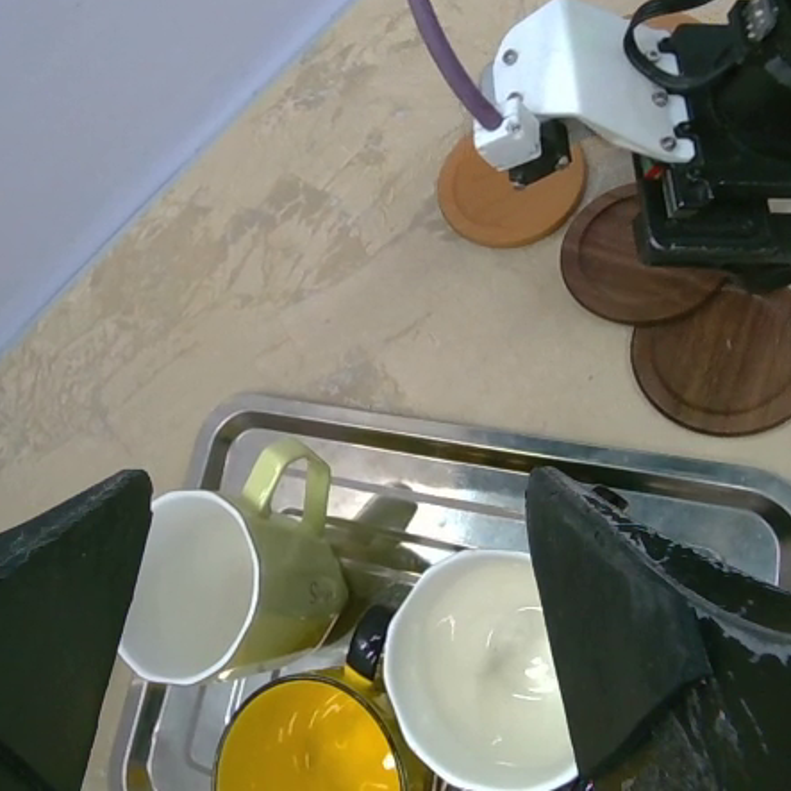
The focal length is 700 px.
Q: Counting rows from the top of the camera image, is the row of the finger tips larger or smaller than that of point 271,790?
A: smaller
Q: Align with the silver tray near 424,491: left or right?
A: right
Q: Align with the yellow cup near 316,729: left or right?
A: left
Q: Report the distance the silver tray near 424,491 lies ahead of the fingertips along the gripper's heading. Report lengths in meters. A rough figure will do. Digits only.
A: 0.13
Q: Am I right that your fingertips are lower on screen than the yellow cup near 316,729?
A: no
